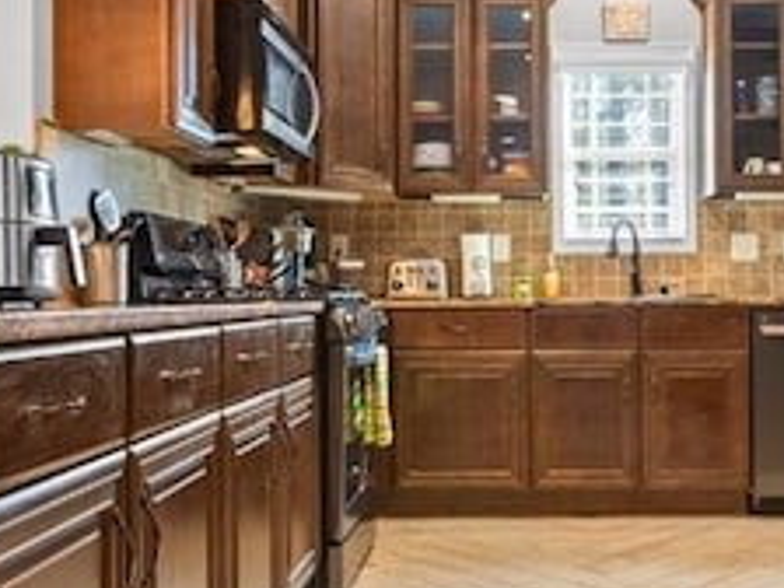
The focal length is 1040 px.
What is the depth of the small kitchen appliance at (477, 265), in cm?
471.5
